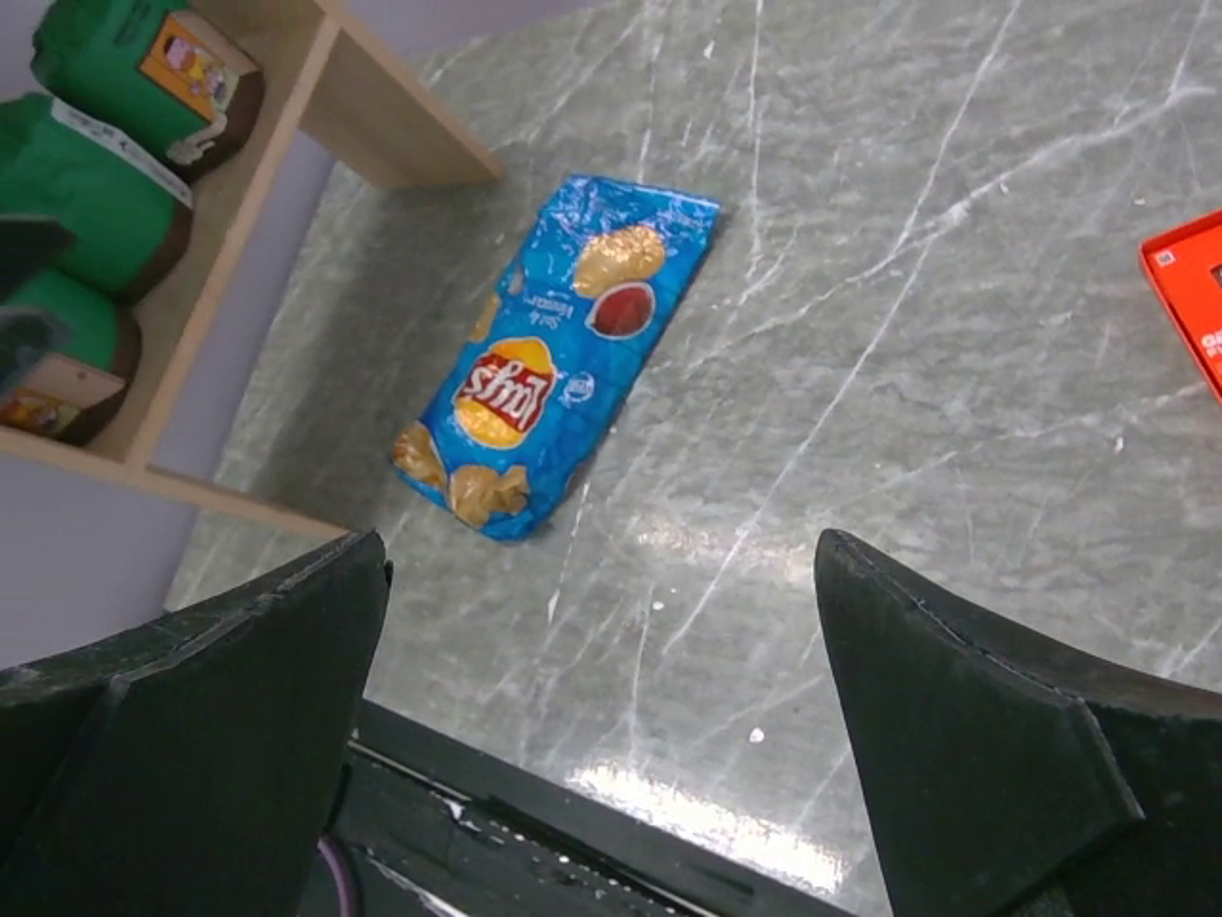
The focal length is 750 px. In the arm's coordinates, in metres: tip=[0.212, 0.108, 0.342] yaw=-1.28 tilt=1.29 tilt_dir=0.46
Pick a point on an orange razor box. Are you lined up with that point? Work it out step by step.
Orange razor box: pixel (1180, 258)
Spot straight below the gripper: (924, 675)
Error right in the picture ≈ 0.165 m
Error up in the picture ≈ 0.214 m
Picture right, in the arm's axes = (cos(yaw), sin(yaw)) = (cos(-1.28), sin(-1.28)) = (0.287, -0.958)
Picture up, in the arm's axes = (-sin(yaw), cos(yaw)) = (0.958, 0.287)
Move = error right × picture right + error up × picture up = 0.165 × (0.287, -0.958) + 0.214 × (0.958, 0.287) = (0.252, -0.097) m
Target = tip + move = (0.212, 0.108) + (0.252, -0.097) = (0.464, 0.011) m
Distance to move = √(0.252² + (-0.097)²) = 0.270 m
Lined up (within 0.02 m)? 0.270 ≥ 0.02, so no
